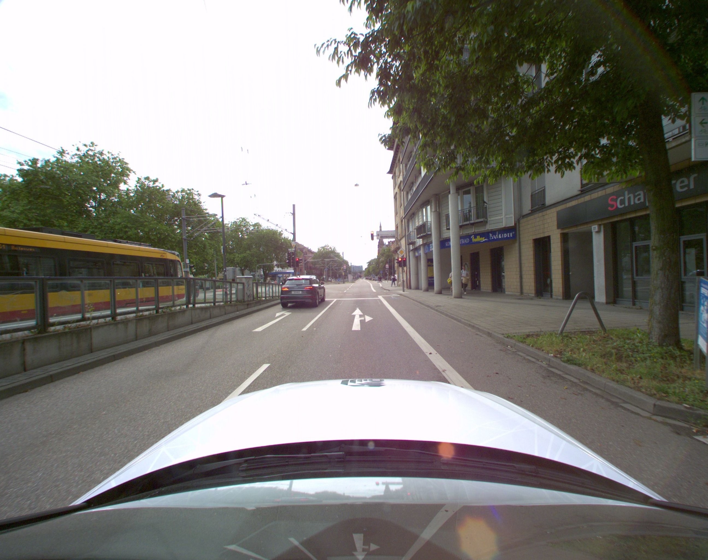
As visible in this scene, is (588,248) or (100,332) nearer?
(100,332)

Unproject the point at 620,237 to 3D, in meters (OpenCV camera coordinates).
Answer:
(9.71, -1.49, 9.83)

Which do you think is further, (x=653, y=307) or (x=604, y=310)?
(x=604, y=310)

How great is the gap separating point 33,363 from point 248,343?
327 centimetres

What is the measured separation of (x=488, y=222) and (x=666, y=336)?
12751mm

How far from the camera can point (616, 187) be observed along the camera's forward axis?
4.38 meters

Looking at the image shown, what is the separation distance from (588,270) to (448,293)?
7933 millimetres

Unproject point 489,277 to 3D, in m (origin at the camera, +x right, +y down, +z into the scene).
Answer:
(9.13, -0.02, 18.58)

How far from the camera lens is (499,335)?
614 centimetres

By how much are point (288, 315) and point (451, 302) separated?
25.0ft

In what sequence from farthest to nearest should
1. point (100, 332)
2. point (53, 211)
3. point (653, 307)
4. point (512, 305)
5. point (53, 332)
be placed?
point (53, 211)
point (512, 305)
point (100, 332)
point (53, 332)
point (653, 307)

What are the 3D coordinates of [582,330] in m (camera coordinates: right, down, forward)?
(5.16, 1.19, 6.12)

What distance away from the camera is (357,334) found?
7138 mm

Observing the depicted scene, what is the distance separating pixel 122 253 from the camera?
1247 cm

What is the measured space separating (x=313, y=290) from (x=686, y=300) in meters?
13.8

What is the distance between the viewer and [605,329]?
18.7 feet

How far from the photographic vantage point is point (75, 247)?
1047cm

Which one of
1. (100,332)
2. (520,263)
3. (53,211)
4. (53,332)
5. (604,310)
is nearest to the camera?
(53,332)

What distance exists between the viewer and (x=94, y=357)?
487 cm

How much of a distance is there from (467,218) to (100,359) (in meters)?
16.9

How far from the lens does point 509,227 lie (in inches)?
622

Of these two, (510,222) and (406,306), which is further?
(510,222)

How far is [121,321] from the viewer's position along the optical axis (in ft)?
18.9
